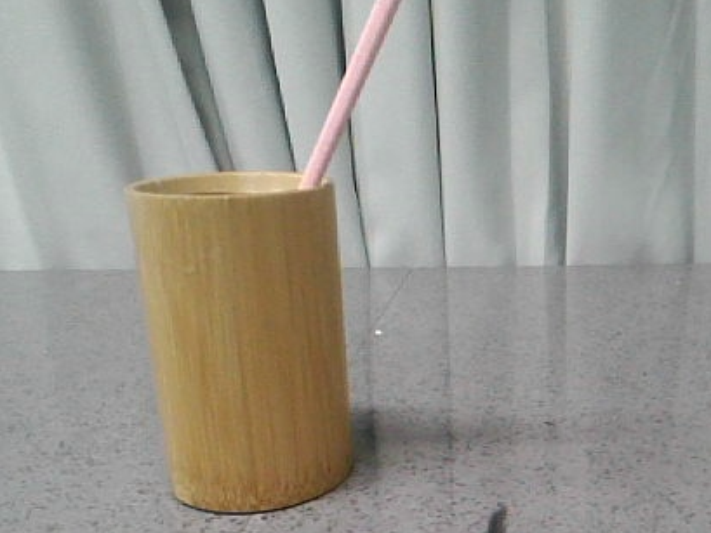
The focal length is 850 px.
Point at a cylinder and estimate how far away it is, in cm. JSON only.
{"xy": [247, 337], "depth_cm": 32.9}
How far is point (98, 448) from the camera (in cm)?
42.5
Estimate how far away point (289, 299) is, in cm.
33.1
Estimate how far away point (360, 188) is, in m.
0.76
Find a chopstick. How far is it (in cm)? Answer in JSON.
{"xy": [355, 78], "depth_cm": 32.2}
